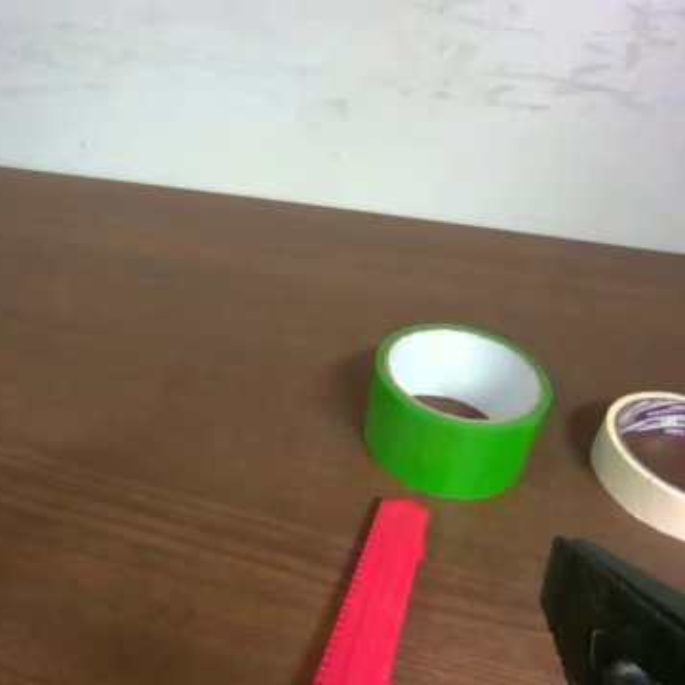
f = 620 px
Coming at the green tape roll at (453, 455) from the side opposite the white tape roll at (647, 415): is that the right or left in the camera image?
left
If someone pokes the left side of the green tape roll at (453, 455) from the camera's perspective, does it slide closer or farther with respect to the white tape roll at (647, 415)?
closer
